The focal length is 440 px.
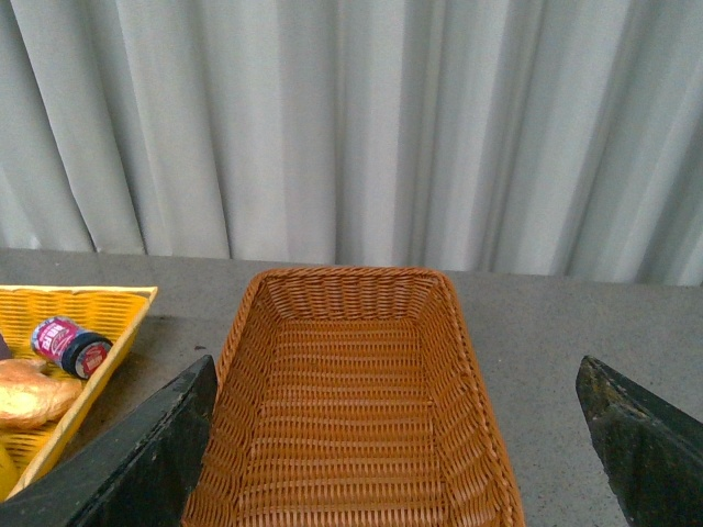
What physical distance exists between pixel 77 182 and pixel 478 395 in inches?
24.42

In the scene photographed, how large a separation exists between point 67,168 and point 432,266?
1.854ft

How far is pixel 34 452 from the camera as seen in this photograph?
38.8cm

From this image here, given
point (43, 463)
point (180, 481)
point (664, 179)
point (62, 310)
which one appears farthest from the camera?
point (664, 179)

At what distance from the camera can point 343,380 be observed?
0.459 meters

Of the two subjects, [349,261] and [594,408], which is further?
[349,261]

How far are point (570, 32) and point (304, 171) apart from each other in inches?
14.80

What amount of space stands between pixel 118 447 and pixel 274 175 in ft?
1.933

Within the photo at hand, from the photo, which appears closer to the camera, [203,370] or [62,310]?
[203,370]

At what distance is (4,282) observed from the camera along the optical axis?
0.644m

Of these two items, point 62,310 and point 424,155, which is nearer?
point 62,310

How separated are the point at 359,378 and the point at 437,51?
41.6 cm

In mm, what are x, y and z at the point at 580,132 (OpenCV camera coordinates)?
(299, -179, 567)

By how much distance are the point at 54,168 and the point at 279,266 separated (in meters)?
0.359

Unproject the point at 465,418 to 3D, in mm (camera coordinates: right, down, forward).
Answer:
(97, 128, 373)

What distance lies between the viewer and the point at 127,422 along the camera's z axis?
0.075 meters

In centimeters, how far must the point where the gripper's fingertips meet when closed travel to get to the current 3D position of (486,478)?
27.3

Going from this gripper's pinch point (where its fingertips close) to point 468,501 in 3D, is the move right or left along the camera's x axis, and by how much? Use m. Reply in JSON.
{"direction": "right", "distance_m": 0.080}

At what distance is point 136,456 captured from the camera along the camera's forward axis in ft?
0.224

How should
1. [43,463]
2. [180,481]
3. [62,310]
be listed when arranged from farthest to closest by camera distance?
[62,310]
[43,463]
[180,481]

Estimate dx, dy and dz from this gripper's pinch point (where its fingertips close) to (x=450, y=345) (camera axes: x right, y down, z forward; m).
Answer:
(0.092, 0.055, 0.340)

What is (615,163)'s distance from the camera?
2.008 ft

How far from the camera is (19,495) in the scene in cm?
6.1

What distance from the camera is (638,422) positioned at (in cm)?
8.0

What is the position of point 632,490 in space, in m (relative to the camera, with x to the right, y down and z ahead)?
(0.053, 0.042, 0.082)

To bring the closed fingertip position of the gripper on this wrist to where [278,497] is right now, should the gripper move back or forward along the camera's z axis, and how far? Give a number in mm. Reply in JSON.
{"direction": "forward", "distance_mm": 246}

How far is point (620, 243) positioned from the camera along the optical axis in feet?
2.105
